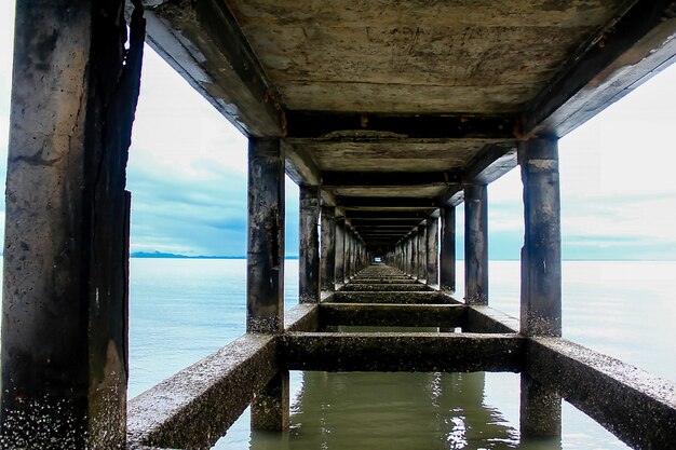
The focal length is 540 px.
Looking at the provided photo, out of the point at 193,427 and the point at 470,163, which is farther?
the point at 470,163

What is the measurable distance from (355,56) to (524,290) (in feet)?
10.9

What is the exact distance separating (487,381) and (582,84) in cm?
774

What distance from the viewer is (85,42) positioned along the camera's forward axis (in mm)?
2174

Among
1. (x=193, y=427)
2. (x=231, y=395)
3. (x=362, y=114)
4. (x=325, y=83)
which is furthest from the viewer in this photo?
(x=362, y=114)

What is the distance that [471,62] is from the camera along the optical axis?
14.9ft

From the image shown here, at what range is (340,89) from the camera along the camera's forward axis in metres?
5.32

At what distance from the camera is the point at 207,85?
13.9ft

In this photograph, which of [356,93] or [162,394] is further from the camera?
[356,93]

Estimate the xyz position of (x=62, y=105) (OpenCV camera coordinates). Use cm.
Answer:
(-111, -48, 215)

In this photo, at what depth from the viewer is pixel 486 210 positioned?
10023 millimetres

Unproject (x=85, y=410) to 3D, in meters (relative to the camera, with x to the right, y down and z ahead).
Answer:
(-1.01, 0.74, 2.15)

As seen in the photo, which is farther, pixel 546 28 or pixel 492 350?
pixel 492 350

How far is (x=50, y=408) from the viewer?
2121mm

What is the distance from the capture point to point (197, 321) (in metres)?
33.2

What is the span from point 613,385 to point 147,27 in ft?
13.2

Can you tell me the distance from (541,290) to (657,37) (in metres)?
3.19

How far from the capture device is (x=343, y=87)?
528cm

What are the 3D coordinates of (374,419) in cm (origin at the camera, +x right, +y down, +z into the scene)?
(48, 259, 718)

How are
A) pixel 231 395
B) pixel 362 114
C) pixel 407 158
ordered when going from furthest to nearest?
pixel 407 158 > pixel 362 114 > pixel 231 395

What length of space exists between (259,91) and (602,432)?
289 inches

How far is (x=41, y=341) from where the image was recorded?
2.13 m

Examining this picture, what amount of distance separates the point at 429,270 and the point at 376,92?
1226cm
